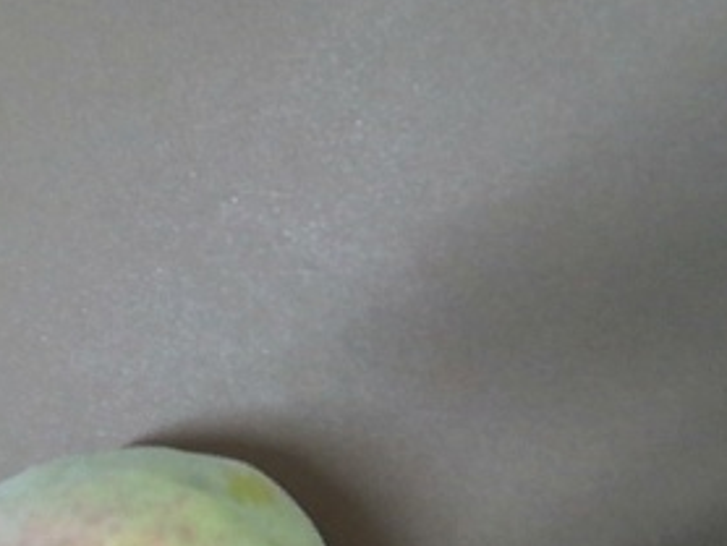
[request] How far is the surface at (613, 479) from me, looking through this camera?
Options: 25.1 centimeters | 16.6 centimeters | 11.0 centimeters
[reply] 16.6 centimeters
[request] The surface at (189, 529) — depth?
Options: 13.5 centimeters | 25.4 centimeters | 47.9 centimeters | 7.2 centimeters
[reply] 13.5 centimeters
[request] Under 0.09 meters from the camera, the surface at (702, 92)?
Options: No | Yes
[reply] No
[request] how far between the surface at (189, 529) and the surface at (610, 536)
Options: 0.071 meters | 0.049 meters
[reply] 0.071 meters
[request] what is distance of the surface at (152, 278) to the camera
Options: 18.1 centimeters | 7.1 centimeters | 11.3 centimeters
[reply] 18.1 centimeters
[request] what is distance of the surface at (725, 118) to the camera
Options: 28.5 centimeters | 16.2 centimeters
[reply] 16.2 centimeters
